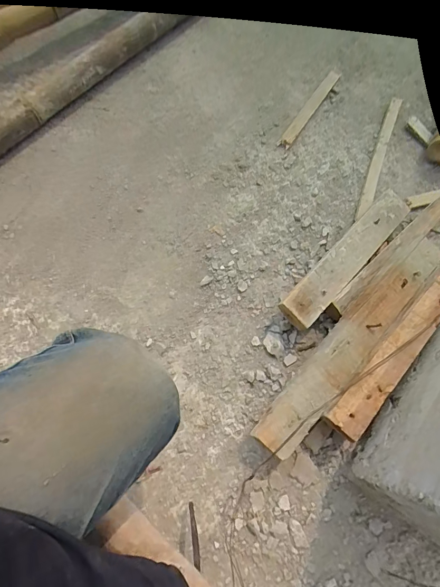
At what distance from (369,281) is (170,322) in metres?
0.329

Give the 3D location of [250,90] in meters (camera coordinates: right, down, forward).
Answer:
(0.067, -0.439, 0.793)

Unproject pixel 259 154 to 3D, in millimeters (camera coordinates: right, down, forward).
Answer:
(80, -282, 746)

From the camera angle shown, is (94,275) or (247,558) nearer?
(247,558)

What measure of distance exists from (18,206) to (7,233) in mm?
51

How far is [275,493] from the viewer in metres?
0.535

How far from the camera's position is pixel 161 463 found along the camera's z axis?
0.545 metres

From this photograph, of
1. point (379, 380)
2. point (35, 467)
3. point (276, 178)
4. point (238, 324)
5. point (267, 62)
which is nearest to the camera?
point (35, 467)

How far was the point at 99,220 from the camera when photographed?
0.656 metres

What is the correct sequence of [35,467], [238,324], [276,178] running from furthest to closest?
[276,178] → [238,324] → [35,467]

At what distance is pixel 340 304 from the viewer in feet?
1.908

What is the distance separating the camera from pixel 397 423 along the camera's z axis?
47.6cm

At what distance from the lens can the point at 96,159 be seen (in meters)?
0.688

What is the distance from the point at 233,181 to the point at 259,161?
0.246ft

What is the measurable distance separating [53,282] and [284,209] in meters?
0.434

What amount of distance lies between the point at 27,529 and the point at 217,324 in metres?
0.400

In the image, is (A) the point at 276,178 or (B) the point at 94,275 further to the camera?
(A) the point at 276,178

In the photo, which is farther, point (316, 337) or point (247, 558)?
point (316, 337)

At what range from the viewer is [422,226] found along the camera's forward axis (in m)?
0.620

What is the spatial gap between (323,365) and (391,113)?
0.582 m

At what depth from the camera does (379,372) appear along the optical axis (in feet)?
1.664

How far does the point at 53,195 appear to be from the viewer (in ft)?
2.146

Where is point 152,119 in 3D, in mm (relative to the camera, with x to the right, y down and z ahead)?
(-137, -352, 742)
